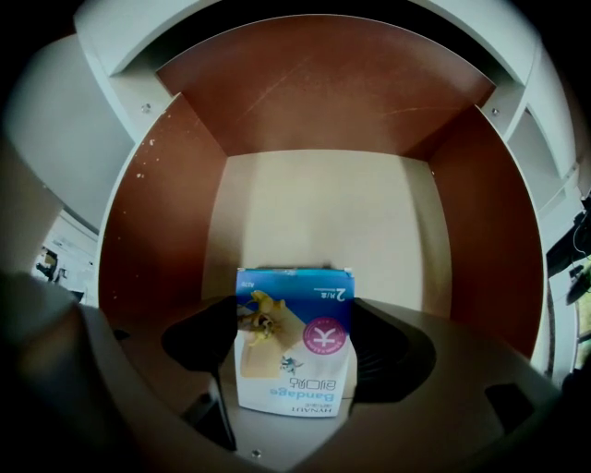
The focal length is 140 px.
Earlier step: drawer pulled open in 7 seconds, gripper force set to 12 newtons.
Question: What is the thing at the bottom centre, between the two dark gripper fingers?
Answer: It is a blue and white box of bandages, seen upside down.

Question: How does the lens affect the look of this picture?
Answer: Strong fisheye distortion with dark corners.

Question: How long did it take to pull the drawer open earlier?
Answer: Pulling the drawer open took 7 seconds.

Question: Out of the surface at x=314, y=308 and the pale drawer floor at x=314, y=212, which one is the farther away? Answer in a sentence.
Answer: Between the surface at x=314, y=308 and the pale drawer floor at x=314, y=212, the object deeper in the scene is the pale drawer floor at x=314, y=212.

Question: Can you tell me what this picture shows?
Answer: A gripper with dark fingers holds a blue and white printed box over an open drawer with reddish-brown sides and a pale bottom.

